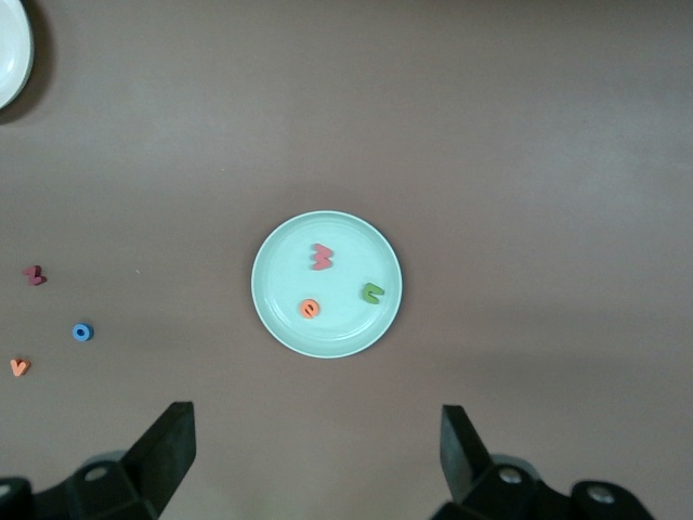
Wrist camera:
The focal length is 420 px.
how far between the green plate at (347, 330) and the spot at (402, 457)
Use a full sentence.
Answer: The green plate at (347, 330) and the spot at (402, 457) sit about 20.9 cm from each other.
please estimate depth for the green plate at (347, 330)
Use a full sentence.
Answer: From the lens, the green plate at (347, 330) is about 57.8 cm away.
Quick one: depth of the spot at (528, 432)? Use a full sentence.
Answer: The picture puts the spot at (528, 432) at a depth of 59.3 cm.
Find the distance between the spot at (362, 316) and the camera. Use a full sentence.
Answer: Seen from the camera, the spot at (362, 316) lies at a depth of 57.4 cm.
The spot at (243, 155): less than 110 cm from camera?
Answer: yes
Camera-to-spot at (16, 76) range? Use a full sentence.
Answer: The range from the camera to the spot at (16, 76) is 53.6 cm.
